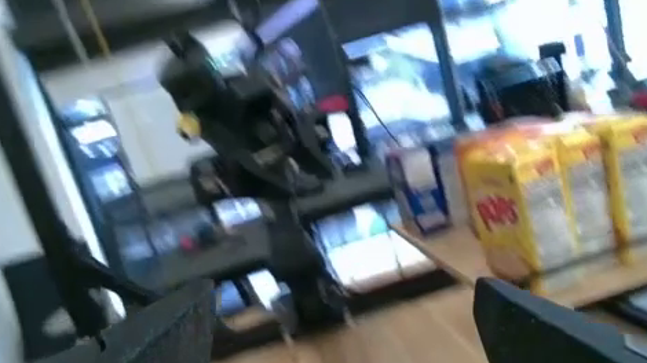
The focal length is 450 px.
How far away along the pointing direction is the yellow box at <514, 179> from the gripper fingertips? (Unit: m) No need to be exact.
0.25 meters or so.
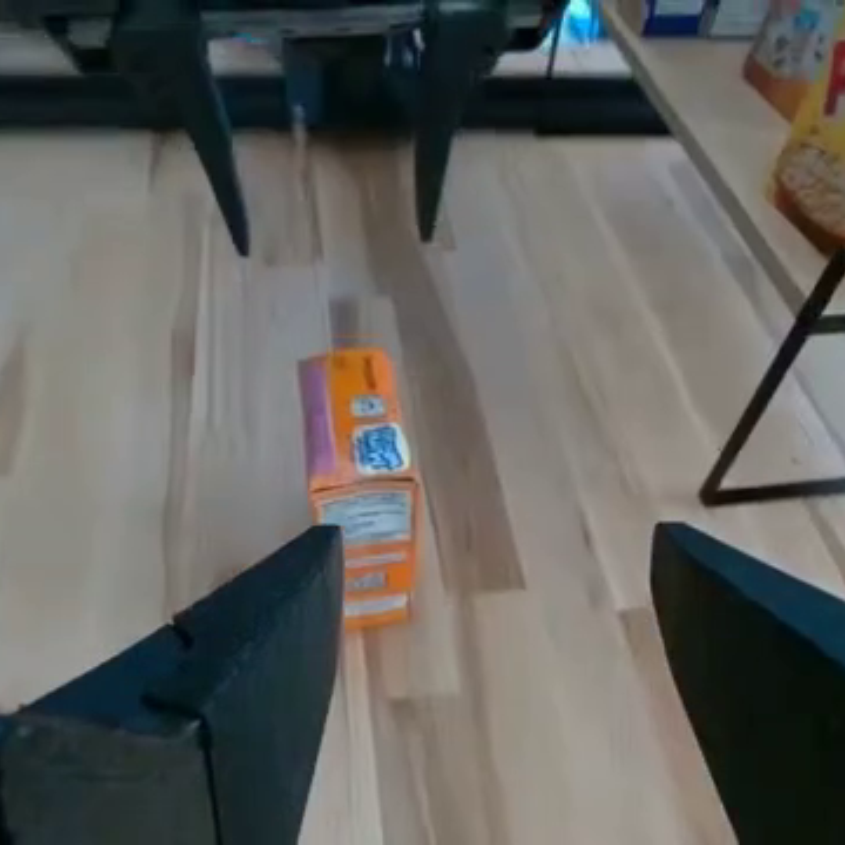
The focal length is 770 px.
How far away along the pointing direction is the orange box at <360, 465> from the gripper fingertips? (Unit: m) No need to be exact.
0.17 meters or so.
